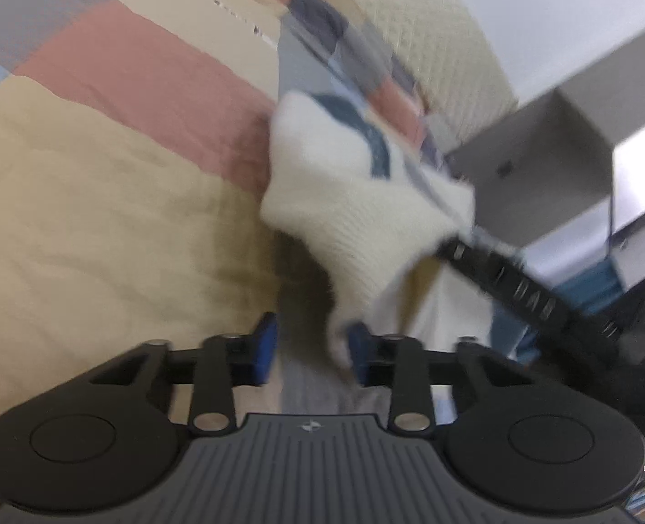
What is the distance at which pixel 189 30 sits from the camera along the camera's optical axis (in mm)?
317

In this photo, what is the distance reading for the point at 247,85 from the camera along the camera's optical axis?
36.0cm

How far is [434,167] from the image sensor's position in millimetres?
1031

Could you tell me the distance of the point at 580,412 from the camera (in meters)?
0.054

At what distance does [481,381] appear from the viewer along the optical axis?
0.076 meters

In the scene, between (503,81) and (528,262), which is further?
(528,262)

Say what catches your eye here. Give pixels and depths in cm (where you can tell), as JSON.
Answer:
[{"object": "sweater", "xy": [350, 202]}, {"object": "bedspread", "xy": [85, 183], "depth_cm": 15.5}, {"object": "grey cabinet", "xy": [563, 147], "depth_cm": 139.4}]

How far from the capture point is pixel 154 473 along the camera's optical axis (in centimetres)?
4.5

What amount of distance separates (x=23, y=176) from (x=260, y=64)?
1.251 ft

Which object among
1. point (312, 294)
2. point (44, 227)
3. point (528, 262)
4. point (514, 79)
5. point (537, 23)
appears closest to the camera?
point (44, 227)

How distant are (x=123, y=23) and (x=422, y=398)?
1.228 ft

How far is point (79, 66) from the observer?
176 millimetres

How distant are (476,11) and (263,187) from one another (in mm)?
1323

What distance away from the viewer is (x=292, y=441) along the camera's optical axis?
0.058m

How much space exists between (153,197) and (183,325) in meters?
0.083

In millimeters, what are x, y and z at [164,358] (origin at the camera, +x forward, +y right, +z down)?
(88, -45, 28)

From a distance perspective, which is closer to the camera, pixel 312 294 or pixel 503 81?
pixel 312 294

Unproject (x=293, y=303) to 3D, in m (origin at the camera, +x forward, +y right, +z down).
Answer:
(0.254, -0.021, 0.031)
